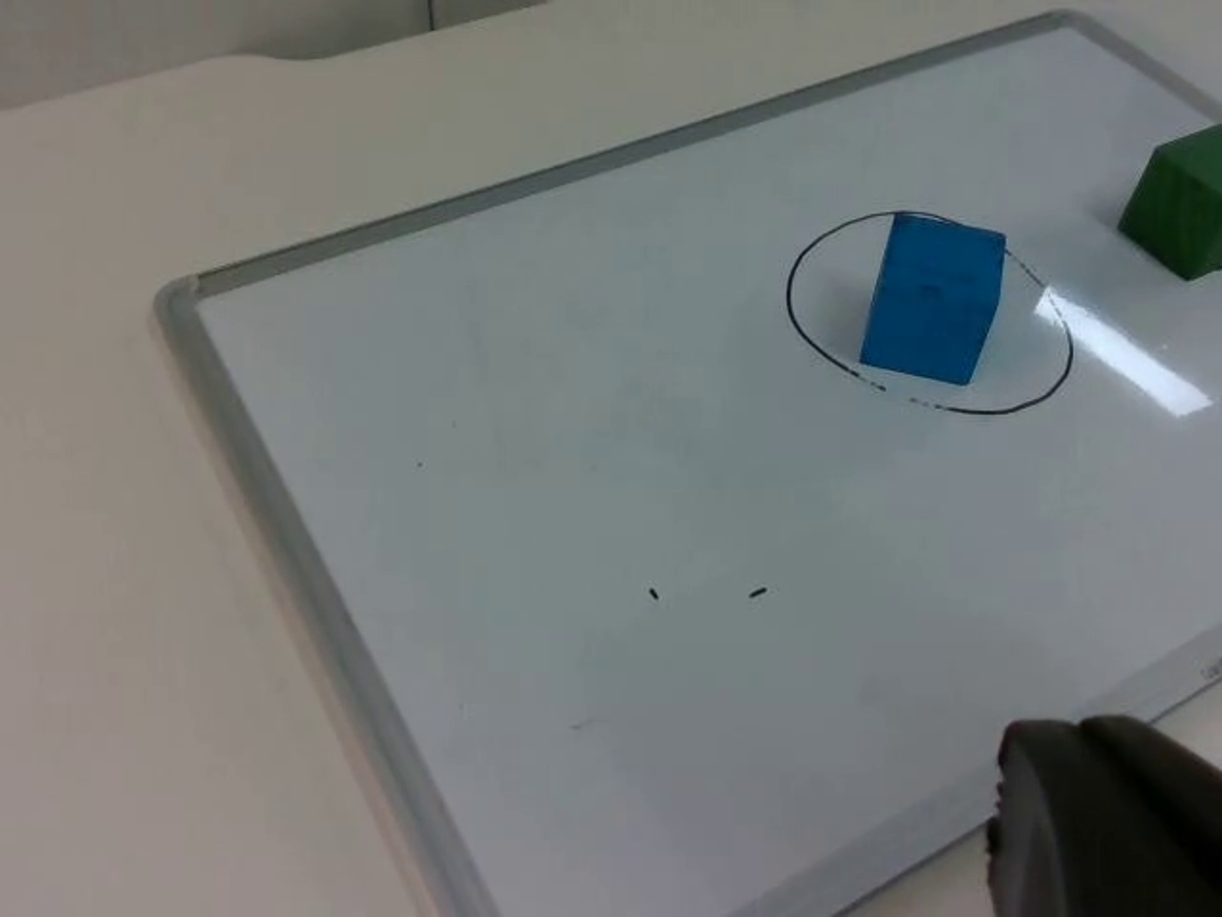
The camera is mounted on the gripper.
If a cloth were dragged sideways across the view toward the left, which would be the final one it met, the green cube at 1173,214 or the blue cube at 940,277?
the blue cube
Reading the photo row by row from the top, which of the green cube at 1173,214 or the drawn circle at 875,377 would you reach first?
the green cube
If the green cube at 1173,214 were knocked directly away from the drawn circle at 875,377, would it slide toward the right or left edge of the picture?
right
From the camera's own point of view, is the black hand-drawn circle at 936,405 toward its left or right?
right
